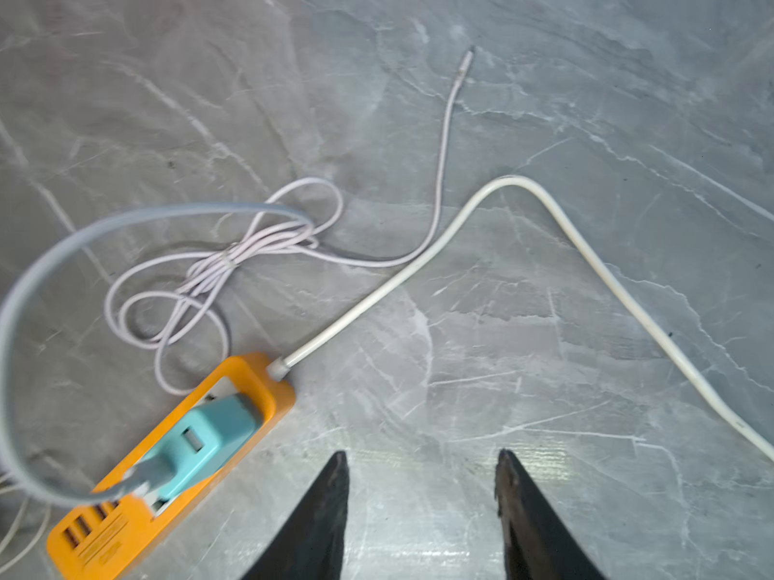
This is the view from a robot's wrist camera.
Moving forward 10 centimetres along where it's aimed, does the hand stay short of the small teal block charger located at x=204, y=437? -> no
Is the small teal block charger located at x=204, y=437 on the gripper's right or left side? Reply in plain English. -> To bring the tool in line with the small teal block charger located at x=204, y=437, nudge it left.
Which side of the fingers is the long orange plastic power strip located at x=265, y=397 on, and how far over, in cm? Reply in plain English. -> The lateral move that lines the hand up with the long orange plastic power strip located at x=265, y=397 is 10.5 centimetres to the left.
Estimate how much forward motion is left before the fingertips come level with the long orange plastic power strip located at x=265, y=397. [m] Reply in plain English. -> Counting only the direction the gripper points, the long orange plastic power strip located at x=265, y=397 is ahead of the jaw tips by 0.096 metres.
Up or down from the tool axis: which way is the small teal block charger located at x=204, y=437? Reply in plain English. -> In the end effector's frame, pointing straight at the small teal block charger located at x=204, y=437 requires the gripper to move down.
